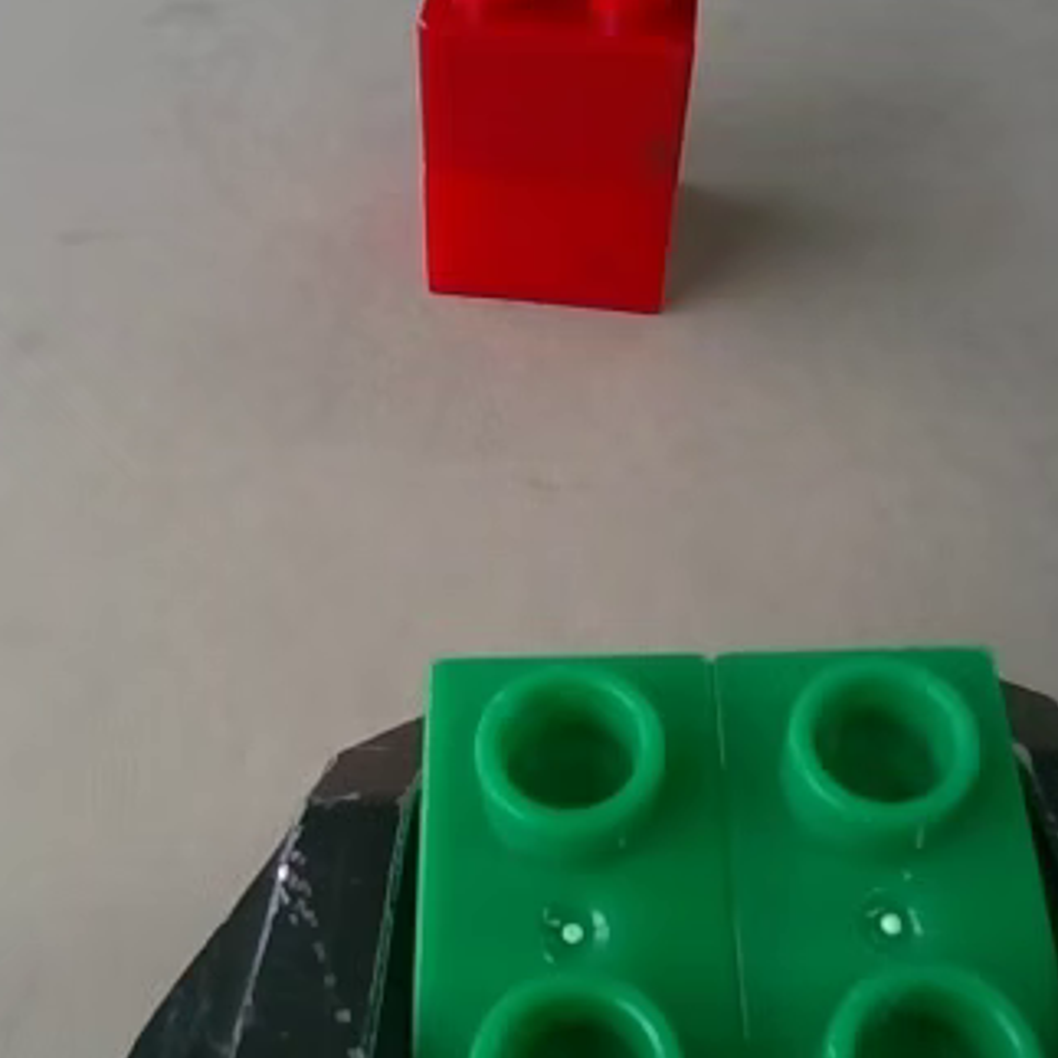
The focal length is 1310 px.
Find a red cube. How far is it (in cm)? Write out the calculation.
Pixel: (565, 93)
Opposite edges: (422, 77), (686, 103)
Size in the image = sqrt((686 - 422)^2 + (103 - 77)^2) = 265 px
Real size: about 3.0 cm
Distance from the camera = focal length * real size / size in the image = 1310 * 3.0 / 265 = 14.8 cm
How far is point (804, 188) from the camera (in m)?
0.179
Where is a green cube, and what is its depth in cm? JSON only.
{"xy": [748, 964], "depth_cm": 6.7}
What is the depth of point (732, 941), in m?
0.067
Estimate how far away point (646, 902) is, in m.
0.069
